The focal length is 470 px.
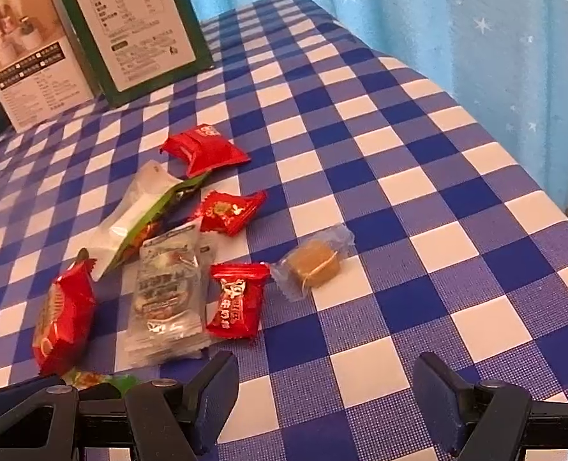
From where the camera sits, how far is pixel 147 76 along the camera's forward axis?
0.495m

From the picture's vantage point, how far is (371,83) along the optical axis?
0.380 meters

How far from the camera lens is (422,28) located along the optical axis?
2.477 ft

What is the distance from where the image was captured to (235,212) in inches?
10.92

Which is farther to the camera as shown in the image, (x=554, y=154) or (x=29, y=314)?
(x=554, y=154)

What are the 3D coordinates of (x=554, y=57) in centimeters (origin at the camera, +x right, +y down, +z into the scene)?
(49.1, -32.6, 73.8)

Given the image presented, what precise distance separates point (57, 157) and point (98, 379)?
1.041ft

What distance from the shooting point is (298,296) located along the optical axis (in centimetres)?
23.9

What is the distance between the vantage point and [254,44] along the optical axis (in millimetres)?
525

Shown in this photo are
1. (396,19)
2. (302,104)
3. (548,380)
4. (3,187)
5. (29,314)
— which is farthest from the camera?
(396,19)

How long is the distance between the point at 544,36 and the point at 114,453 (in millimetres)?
855

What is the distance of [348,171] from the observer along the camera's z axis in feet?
0.998

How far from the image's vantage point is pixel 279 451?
18.0cm

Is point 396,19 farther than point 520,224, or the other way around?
point 396,19

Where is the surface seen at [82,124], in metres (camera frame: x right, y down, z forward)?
(-0.226, -0.119, 0.493)

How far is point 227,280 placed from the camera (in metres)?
0.232

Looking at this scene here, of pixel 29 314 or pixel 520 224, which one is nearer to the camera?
pixel 520 224

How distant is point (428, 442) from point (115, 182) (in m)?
0.317

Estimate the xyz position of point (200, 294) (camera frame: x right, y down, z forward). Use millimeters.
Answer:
(-42, 32, 234)

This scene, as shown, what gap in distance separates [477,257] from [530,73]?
690 millimetres

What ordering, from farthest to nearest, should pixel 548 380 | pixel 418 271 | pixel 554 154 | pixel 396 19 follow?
pixel 554 154, pixel 396 19, pixel 418 271, pixel 548 380

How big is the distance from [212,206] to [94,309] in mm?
94

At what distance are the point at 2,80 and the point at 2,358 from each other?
0.435 meters
